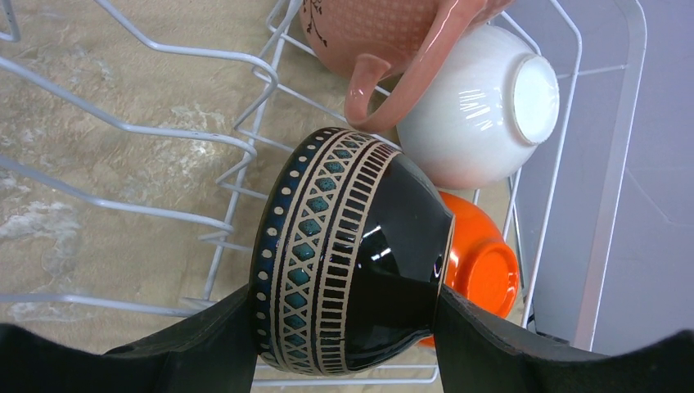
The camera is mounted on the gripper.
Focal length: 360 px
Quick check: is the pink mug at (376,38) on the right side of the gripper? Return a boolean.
true
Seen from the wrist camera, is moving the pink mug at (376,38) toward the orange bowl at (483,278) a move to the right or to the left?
right
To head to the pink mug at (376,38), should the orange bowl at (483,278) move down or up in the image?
up
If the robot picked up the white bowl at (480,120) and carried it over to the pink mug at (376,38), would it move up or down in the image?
up
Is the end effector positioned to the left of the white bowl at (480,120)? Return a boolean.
true
